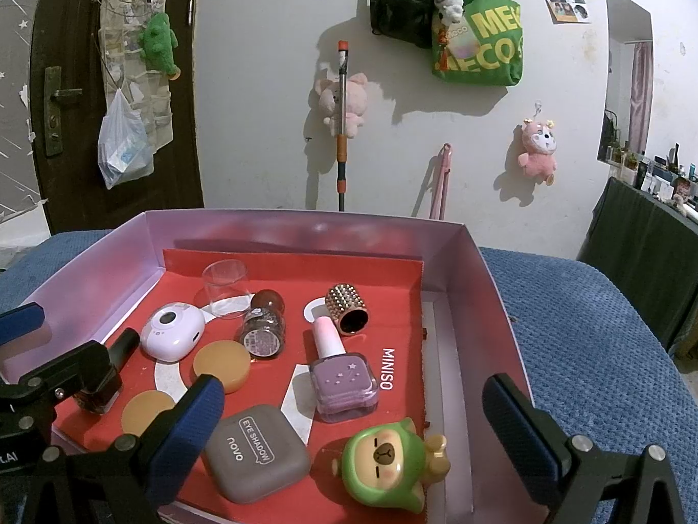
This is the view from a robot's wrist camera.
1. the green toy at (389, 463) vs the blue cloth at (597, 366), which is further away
It would be the blue cloth.
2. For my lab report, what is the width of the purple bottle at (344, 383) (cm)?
Something like 3.3 cm.
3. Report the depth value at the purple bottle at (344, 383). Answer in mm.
Depth: 166 mm.
